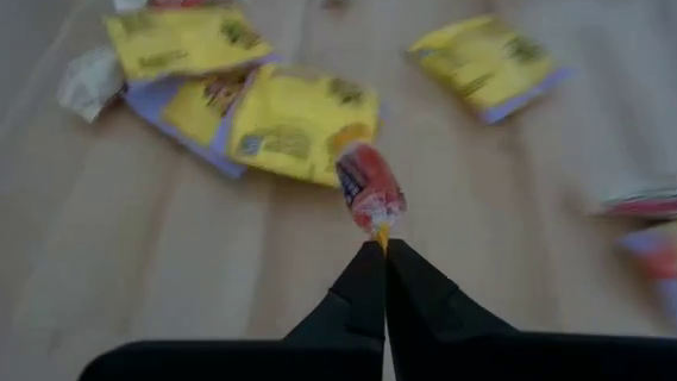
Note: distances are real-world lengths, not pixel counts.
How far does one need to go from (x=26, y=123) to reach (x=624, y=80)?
362 mm

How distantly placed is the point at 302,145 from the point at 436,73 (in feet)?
0.376

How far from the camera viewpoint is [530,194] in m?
0.208

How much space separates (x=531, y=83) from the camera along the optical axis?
0.235 metres

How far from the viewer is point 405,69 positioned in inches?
9.55

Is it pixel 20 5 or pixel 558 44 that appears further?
pixel 558 44

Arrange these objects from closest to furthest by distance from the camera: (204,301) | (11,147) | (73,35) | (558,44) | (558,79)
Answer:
(204,301) < (11,147) < (73,35) < (558,79) < (558,44)

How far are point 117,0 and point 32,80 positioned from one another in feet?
0.209

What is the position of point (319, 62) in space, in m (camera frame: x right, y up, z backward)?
(-0.012, 0.078, -0.236)

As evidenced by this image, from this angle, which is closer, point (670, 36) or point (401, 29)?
point (401, 29)

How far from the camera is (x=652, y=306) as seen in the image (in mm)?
185

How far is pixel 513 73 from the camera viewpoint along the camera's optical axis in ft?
0.770

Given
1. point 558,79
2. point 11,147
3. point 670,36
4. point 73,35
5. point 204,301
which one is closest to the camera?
point 204,301

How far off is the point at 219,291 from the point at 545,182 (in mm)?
178

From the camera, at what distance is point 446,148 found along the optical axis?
21.7 cm

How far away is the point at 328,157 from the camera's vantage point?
0.583 feet

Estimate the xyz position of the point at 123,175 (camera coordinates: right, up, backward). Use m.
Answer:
(-0.103, 0.007, -0.184)

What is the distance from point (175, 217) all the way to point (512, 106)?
19.2 centimetres

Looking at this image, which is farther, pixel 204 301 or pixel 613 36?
pixel 613 36

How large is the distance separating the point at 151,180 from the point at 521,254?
18.4 centimetres

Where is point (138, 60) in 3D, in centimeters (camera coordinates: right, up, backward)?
(-10.0, 6.5, -19.3)

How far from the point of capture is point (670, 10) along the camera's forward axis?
313 millimetres

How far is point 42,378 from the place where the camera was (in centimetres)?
14.2
